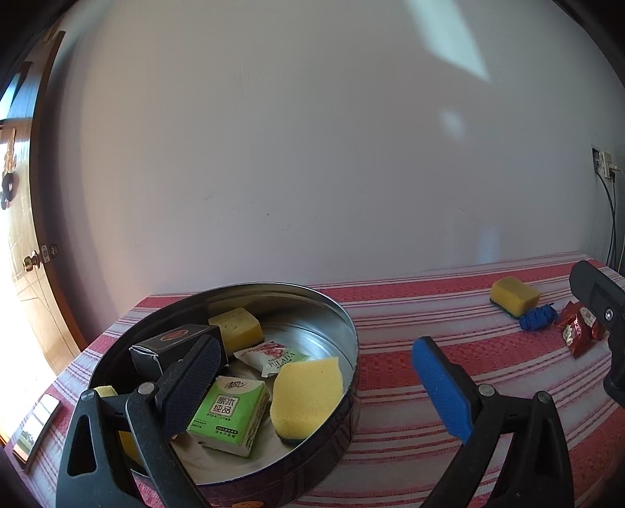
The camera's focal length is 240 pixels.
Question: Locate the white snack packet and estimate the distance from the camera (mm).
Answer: (x=271, y=358), 218 millimetres

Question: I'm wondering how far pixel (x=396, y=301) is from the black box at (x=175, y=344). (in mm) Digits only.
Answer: 288

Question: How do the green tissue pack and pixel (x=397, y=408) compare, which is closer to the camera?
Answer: green tissue pack

